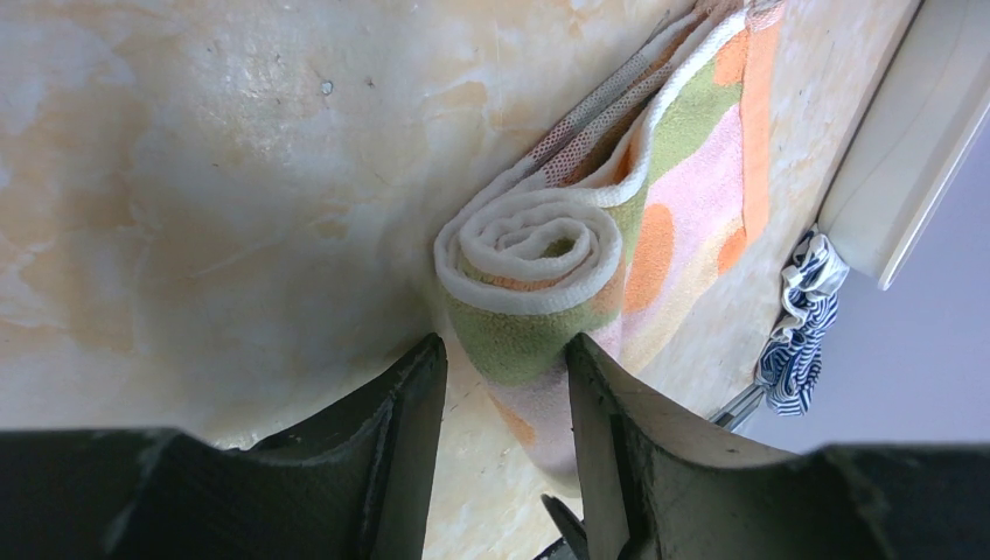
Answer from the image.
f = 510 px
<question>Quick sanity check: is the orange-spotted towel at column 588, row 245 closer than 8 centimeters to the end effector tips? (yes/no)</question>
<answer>yes</answer>
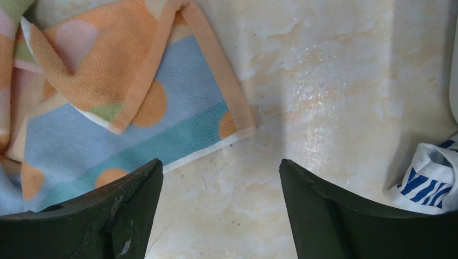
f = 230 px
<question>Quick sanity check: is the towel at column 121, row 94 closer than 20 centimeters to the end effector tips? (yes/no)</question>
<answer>yes</answer>
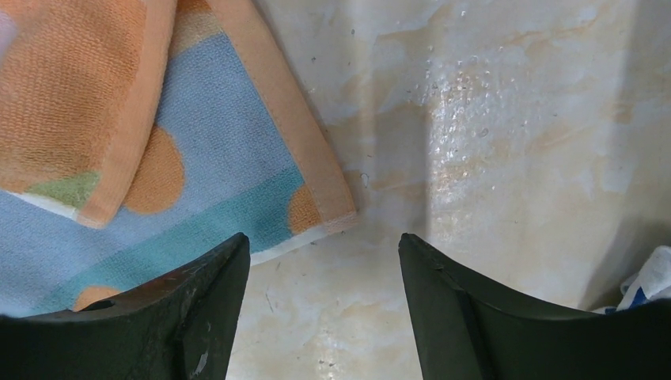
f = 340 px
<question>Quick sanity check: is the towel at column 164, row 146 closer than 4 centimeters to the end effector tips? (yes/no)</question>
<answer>no</answer>
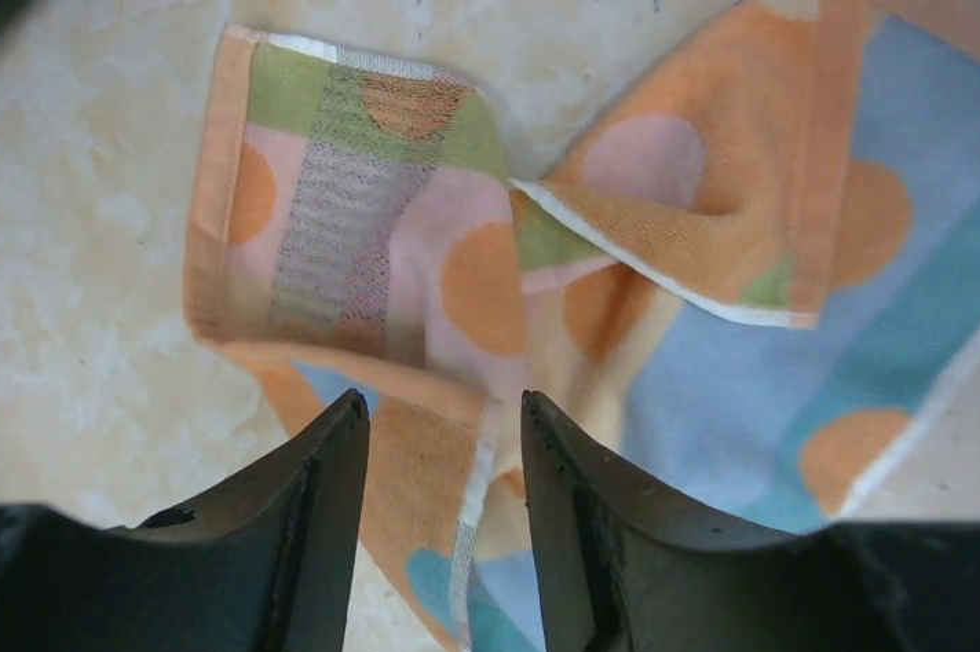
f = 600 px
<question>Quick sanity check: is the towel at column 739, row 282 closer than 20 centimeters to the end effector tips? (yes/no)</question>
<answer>yes</answer>
